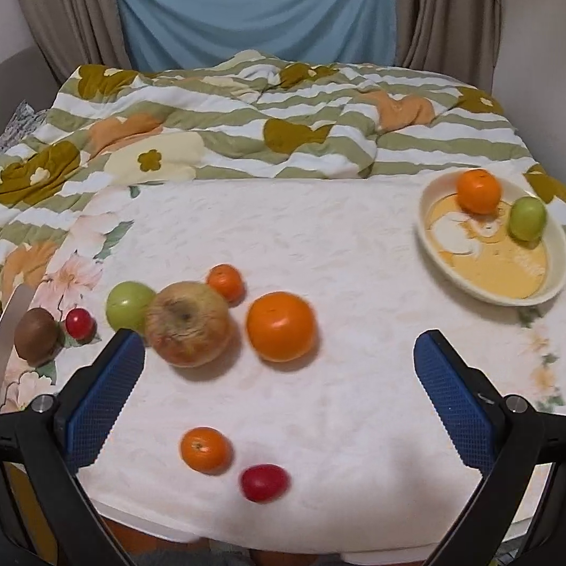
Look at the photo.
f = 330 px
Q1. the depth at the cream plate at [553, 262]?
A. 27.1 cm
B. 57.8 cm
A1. A

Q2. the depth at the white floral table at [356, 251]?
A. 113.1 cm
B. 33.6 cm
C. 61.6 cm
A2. B

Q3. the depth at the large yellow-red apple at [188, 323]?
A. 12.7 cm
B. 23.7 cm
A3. B

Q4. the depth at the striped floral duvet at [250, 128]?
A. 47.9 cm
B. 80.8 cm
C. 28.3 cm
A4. B

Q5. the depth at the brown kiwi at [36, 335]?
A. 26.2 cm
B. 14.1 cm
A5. A

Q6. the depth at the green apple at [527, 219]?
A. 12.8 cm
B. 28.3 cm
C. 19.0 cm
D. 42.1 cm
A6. B

